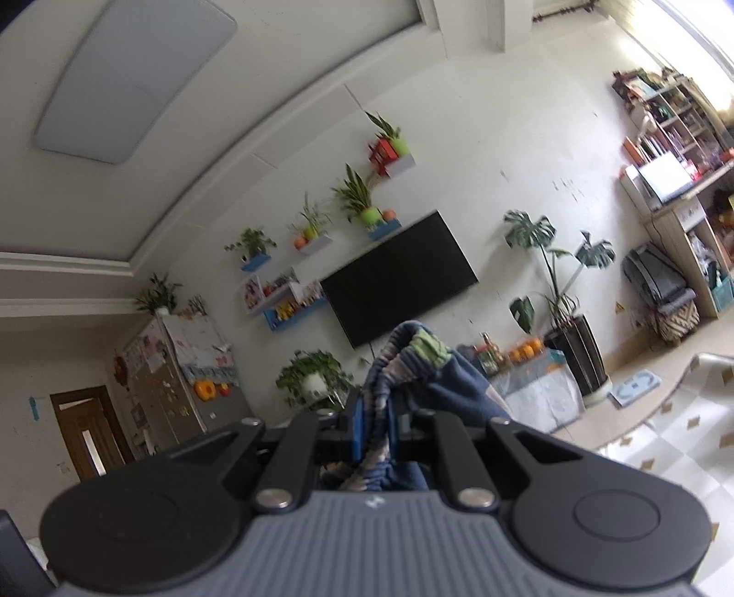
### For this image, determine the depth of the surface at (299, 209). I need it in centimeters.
about 236.2 centimeters

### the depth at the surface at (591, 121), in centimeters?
about 176.6 centimeters

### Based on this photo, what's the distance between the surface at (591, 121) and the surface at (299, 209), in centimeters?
about 224.6 centimeters

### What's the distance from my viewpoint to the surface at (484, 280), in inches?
about 80.0 inches

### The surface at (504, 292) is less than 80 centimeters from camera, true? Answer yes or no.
no

